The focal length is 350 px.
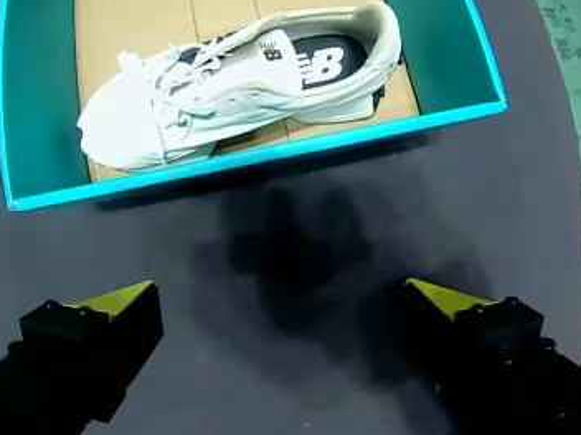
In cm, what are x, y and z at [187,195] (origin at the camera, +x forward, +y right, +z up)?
(33.6, -10.2, 2.1)

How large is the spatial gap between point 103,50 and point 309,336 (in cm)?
37.8

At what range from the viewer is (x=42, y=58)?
23.5cm

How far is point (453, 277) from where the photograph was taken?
0.36 m

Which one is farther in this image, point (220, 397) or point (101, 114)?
point (220, 397)

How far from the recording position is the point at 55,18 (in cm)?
25.5

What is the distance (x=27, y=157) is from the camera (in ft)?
0.70

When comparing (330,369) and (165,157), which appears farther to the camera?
(330,369)

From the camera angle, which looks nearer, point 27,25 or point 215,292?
point 27,25

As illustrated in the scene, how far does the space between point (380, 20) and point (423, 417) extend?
17.64 inches

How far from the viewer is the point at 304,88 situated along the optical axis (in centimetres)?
28.6

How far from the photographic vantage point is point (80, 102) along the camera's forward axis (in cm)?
31.0

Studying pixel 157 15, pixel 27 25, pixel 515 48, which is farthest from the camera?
pixel 515 48

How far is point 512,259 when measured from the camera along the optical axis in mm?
367

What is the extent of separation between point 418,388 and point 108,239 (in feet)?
1.29

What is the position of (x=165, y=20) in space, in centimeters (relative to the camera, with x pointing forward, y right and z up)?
(30.7, -13.2, 20.2)

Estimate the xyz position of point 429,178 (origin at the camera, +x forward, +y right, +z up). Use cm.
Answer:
(35.0, 14.8, 3.8)

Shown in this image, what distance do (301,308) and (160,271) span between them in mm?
148

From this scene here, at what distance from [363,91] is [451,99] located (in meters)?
0.09

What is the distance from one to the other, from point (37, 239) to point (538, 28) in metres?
0.71

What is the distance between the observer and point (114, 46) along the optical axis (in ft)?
1.00

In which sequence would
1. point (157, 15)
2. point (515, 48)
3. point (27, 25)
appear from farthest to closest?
point (515, 48)
point (157, 15)
point (27, 25)

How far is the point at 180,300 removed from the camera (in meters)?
0.34
